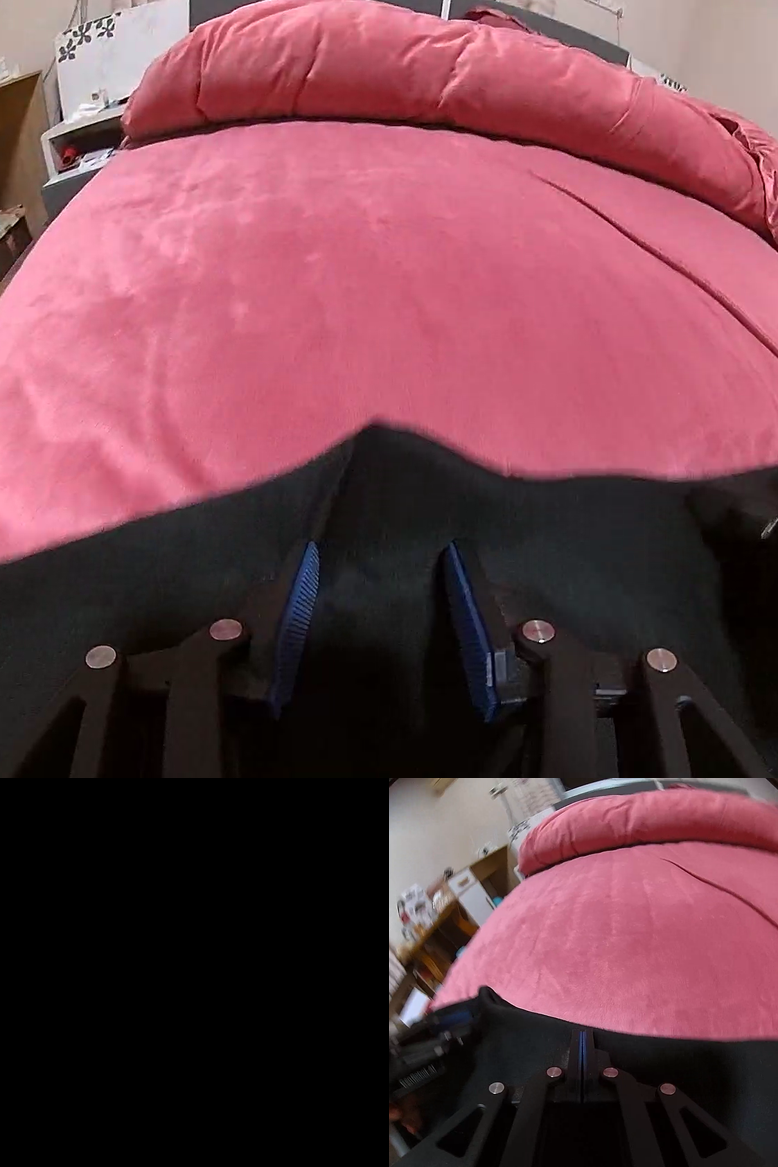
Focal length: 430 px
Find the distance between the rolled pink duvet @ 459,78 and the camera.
The depth is 44.8 cm.

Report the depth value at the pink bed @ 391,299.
Looks like 21.4 cm.

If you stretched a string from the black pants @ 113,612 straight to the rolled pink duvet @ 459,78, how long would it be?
Close to 62.2 cm.

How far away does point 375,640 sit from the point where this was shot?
9.8 cm from the camera.

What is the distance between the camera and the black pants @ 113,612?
Maybe 9.0 cm.

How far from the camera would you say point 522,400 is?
About 17.7 cm.

